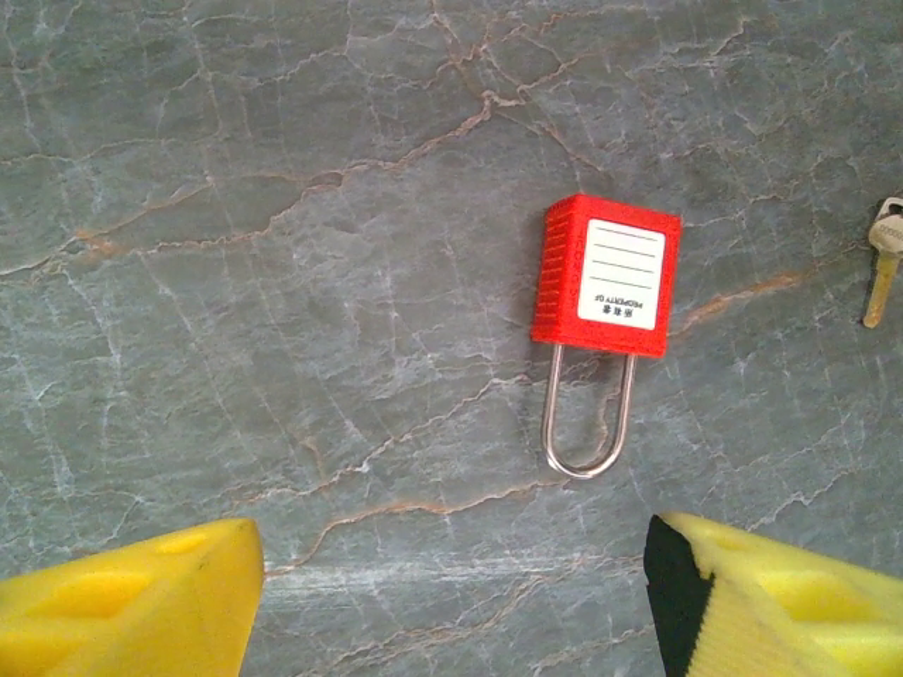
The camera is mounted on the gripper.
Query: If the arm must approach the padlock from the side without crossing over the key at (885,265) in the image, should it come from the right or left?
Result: Left.
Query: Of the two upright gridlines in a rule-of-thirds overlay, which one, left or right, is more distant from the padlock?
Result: Left.
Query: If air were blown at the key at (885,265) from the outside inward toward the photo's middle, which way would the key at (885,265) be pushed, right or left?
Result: Left.
